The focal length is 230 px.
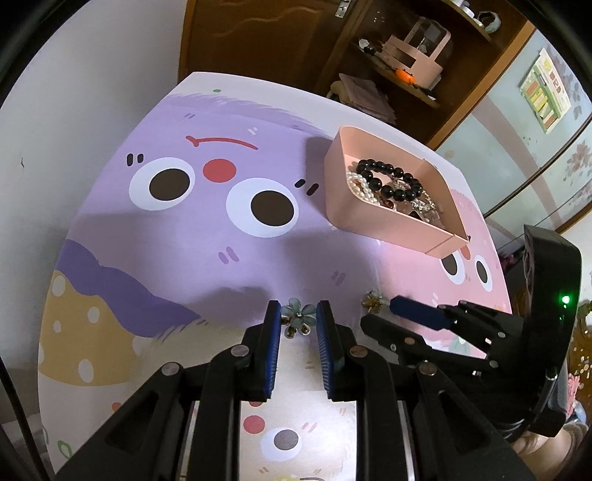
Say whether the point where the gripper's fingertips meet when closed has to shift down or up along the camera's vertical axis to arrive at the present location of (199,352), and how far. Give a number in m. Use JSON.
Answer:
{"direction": "down", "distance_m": 0.033}

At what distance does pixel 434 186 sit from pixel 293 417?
12.84 inches

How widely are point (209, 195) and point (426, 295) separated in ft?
0.796

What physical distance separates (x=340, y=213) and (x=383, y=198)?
82 millimetres

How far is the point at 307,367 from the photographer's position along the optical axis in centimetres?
15.0

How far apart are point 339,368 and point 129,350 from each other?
0.138 metres

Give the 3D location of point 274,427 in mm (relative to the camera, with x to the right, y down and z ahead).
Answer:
(-14, 122, 123)

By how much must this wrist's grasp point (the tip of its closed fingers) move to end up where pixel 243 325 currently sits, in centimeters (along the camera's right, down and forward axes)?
(-3.6, 1.7, 2.0)

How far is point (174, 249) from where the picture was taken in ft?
0.516

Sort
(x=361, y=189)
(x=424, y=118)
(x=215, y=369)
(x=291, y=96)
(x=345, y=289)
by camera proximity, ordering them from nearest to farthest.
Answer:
(x=215, y=369)
(x=345, y=289)
(x=361, y=189)
(x=291, y=96)
(x=424, y=118)

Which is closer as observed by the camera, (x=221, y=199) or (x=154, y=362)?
(x=154, y=362)

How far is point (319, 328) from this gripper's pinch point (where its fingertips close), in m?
0.031

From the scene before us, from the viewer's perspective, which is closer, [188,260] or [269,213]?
[188,260]

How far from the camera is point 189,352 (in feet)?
0.427

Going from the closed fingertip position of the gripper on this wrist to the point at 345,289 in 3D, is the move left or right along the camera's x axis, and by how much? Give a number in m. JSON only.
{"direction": "right", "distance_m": 0.044}

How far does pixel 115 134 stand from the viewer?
2.075 ft

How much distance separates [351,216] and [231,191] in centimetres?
11.0

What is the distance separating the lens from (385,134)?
1.184ft

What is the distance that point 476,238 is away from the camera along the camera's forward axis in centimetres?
32.8

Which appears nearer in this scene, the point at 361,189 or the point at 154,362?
the point at 154,362

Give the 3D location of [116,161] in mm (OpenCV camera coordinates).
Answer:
(-186, -94, 170)

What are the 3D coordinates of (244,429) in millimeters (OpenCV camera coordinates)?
(-34, 119, 117)

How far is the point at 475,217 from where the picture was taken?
0.368 meters

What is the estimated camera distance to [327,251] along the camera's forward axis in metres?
0.201

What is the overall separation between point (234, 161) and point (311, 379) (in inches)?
8.28

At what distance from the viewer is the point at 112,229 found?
144 millimetres

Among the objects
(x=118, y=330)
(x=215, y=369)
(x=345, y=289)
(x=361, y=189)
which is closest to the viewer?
(x=215, y=369)
